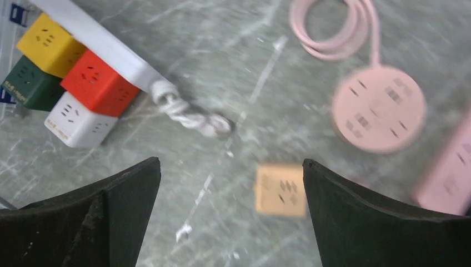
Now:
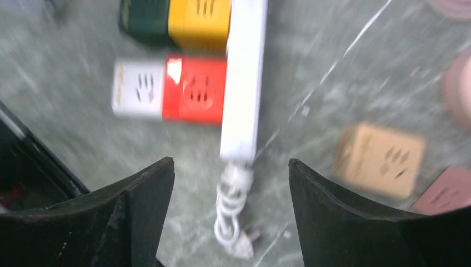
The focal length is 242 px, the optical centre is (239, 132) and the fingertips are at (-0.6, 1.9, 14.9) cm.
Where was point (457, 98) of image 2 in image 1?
[336, 125]
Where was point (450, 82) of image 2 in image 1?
[331, 113]
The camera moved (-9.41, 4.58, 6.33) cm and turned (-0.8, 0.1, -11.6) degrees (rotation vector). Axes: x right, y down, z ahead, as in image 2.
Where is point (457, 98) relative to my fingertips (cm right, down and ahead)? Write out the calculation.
Same point in image 1: (336, 125)
Lens distortion: small
Corrected for the turn = (336, 125) rotated by (0.8, -0.1, 11.6) degrees = (335, 141)
Disparity in x = 335 - 457 = -122 px
Pixels from centre = 335 - 239 = 96 px
Depth = (focal length * move right - pixels from centre * move ahead) / disparity = (242 * (-9.41) - 96 * 6.33) / (-122) = (-2277.22 - 607.68) / (-122) = -2884.9 / (-122) = 23.6 cm
Right of the camera ~ 21.6 cm
Down from the camera ~ -3.4 cm
From the fingertips = (right, down, depth) - fingertips = (21.6, -3.4, 23.6) - (-0.6, 1.9, 14.9) = (22.2, -5.3, 8.7) cm
Would closing now pinch that exact spot? no
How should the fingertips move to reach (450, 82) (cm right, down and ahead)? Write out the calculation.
Same point in image 1: (331, 113)
Lens distortion: small
Corrected for the turn = (331, 113) rotated by (0.8, -0.1, 11.6) degrees = (333, 128)
Disparity in x = 333 - 450 = -117 px
Pixels from centre = 333 - 239 = 94 px
Depth = (focal length * move right - pixels from centre * move ahead) / disparity = (242 * (-9.41) - 94 * 6.33) / (-117) = (-2277.22 - 595.02) / (-117) = -2872.24 / (-117) = 24.5 cm
Right of the camera ~ 21.7 cm
Down from the camera ~ -5.2 cm
From the fingertips = (right, down, depth) - fingertips = (21.7, -5.2, 24.5) - (-0.6, 1.9, 14.9) = (22.3, -7.1, 9.6) cm
Would closing now pinch that exact spot? no
